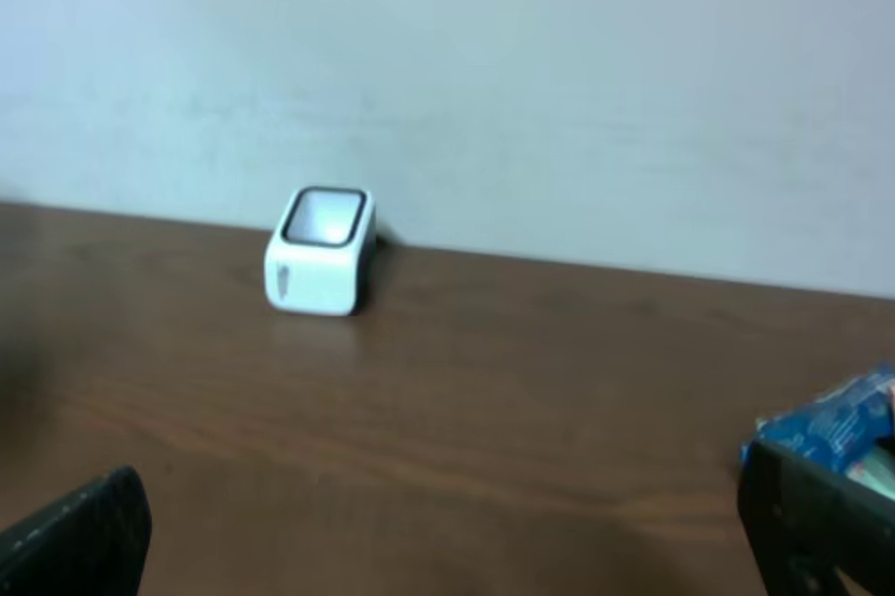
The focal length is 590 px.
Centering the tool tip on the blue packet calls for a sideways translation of 25.3 centimetres right.
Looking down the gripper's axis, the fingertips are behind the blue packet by 23.0 centimetres.
